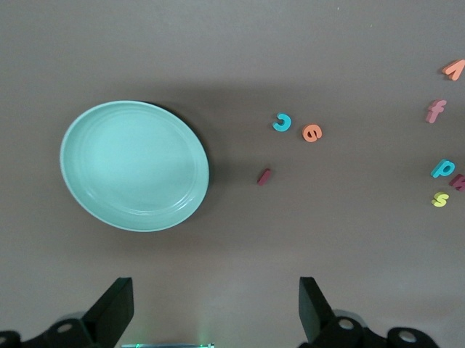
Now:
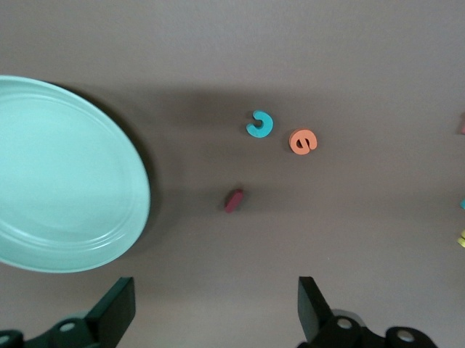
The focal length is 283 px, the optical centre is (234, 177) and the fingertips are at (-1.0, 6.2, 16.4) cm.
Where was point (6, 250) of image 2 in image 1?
[109, 217]
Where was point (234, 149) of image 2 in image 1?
[264, 140]
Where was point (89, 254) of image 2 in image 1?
[164, 218]
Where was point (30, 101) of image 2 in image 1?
[127, 114]
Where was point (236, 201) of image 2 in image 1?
[266, 177]
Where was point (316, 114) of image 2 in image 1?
[320, 113]
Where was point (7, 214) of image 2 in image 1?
[111, 193]
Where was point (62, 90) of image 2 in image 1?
[147, 104]
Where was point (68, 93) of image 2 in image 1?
[151, 106]
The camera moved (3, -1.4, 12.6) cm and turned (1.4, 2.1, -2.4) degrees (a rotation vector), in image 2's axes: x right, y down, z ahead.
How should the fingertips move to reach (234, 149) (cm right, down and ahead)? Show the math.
In image 1: (264, 140)
Lens distortion: small
With the camera's turn undone = (264, 140) rotated by (-1.4, -2.1, 2.4) degrees = (255, 148)
Parallax in x = 255 - 234 = 21 px
Pixels from centre = 255 - 234 = 21 px
Depth = (focal length * move right - pixels from centre * move ahead) / parallax = (283 * 3 - 21 * 12.6) / 21 = (849 - 264.6) / 21 = 584.4 / 21 = 27.8 cm
Right of the camera = (x - centre x) * depth / focal length = (234 - 234) * 27.8 / 283 = 0.0 cm
Down from the camera = (y - centre y) * depth / focal length = (149 - 177) * 27.8 / 283 = -2.8 cm
From the fingertips = (right, down, depth) - fingertips = (0.0, -2.8, 27.8) - (-1.0, 6.2, 16.4) = (1.0, -9.0, 11.4) cm
Between the fingers? no
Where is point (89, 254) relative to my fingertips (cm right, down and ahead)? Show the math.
In image 1: (164, 218)
Lens distortion: small
With the camera's turn undone = (164, 218) rotated by (-1.4, -2.1, 2.4) degrees = (151, 222)
Parallax in x = 151 - 89 = 62 px
Pixels from centre = 151 - 234 = -83 px
Depth = (focal length * move right - pixels from centre * move ahead) / parallax = (283 * 3 - (-83) * 12.6) / 62 = (849 - (-1045.8)) / 62 = 1894.8 / 62 = 30.6 cm
Right of the camera ≈ -16.0 cm
Down from the camera ≈ 8.4 cm
From the fingertips = (right, down, depth) - fingertips = (-16.0, 8.4, 30.6) - (-1.0, 6.2, 16.4) = (-15.0, 2.2, 14.2) cm
Between the fingers? no
